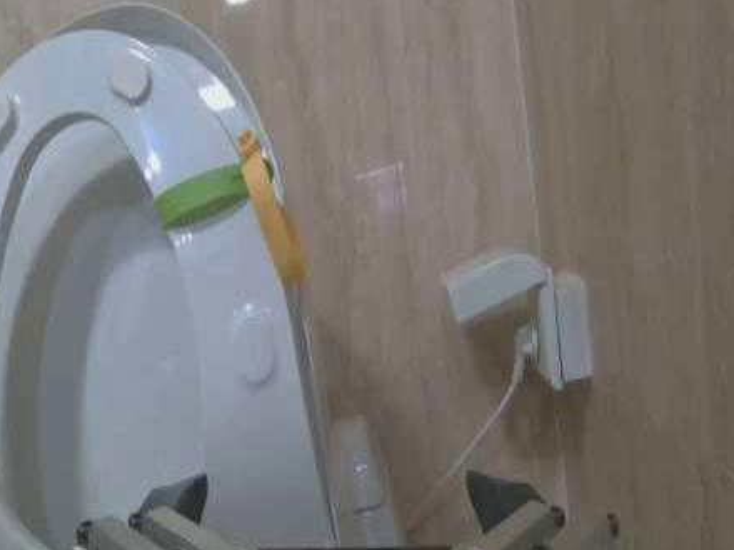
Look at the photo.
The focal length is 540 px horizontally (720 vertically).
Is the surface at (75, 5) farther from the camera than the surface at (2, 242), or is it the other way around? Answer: the surface at (75, 5)
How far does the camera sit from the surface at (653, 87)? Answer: around 427 millimetres
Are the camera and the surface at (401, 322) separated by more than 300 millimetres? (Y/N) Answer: Y
